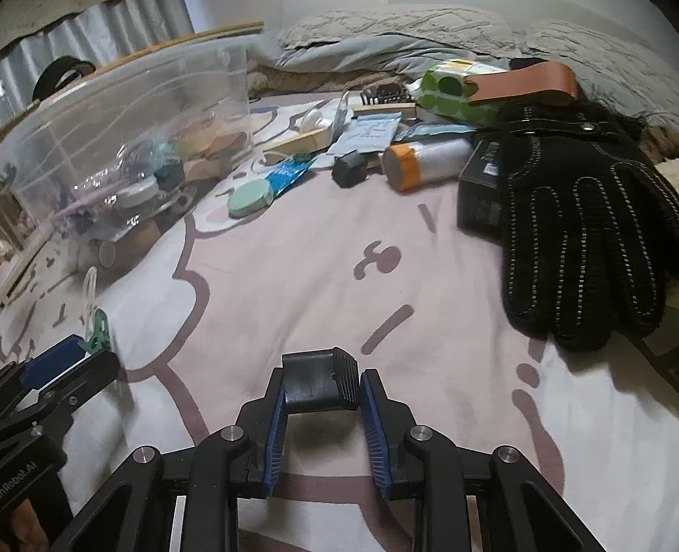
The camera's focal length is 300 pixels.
**Question:** How far away from the viewer does pixel x=391, y=278 sit?
**Answer:** 7.0 inches

**Question:** What's the camera depth reading for pixel x=236, y=448?
**Answer:** 2.6 inches

**Question:** Please compare pixel x=163, y=444 and pixel x=289, y=275 and say which is nearer to the camera.
**Answer:** pixel x=163, y=444

**Question:** quick q: pixel x=353, y=532 under 5 inches from the cam? Yes or no?
**Answer:** yes

**Question:** Distance of pixel x=163, y=444 relative to pixel x=353, y=532?
**Answer:** 4.2 inches

**Question:** How far is pixel x=393, y=131 from where the picture was taken?
**Answer:** 11.9 inches

**Question:** how far pixel x=331, y=431 from pixel x=391, y=278
**Answer:** 3.8 inches

**Question:** What is the depth value of pixel x=331, y=431?
**Answer:** 4.5 inches

